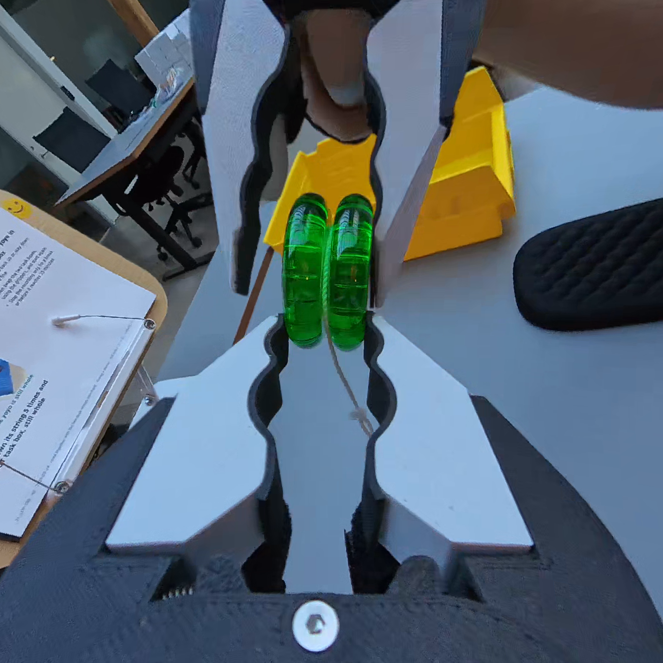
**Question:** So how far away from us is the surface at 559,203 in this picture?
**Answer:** Around 44.7cm.

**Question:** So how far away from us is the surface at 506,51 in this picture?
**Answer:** Around 24.8cm.

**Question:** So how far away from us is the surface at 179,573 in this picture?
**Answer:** Around 6.0cm.

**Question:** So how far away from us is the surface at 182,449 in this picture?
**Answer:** Around 7.9cm.

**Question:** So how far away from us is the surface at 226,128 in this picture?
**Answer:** Around 14.3cm.

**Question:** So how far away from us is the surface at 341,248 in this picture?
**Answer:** Around 12.4cm.

